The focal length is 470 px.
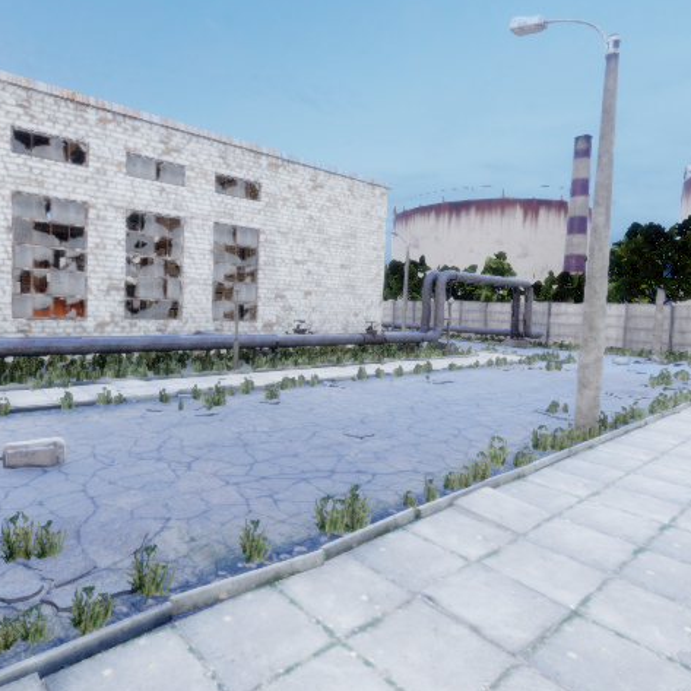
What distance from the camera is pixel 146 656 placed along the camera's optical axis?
3513 millimetres

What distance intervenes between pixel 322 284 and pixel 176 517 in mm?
24156

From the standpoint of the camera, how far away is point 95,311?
1999cm

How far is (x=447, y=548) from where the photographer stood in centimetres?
556

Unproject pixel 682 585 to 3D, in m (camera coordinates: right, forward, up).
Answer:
(3.42, 5.20, -2.45)

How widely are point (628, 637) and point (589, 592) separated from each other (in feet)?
2.08

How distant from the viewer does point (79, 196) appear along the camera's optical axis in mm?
19101

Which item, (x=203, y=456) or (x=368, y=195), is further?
(x=368, y=195)

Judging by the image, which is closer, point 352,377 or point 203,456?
point 203,456

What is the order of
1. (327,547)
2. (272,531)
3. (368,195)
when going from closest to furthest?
(327,547) < (272,531) < (368,195)

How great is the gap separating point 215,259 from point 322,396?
17340 mm

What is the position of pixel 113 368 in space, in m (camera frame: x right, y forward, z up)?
(-7.97, 15.31, -0.79)

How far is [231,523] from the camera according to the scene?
18.8ft

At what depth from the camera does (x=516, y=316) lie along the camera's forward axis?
3959 cm

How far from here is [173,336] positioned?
19.2 meters

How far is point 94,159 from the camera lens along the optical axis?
19.4m

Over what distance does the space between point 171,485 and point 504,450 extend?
571cm

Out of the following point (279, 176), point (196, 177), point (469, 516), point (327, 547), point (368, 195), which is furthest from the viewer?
point (368, 195)

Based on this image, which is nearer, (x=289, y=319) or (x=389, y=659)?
(x=389, y=659)

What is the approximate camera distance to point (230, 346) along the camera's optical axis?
20008mm

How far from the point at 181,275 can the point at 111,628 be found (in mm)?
21121

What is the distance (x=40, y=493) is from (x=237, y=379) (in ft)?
34.6

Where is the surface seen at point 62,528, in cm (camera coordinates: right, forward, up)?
(-331, 520, -212)
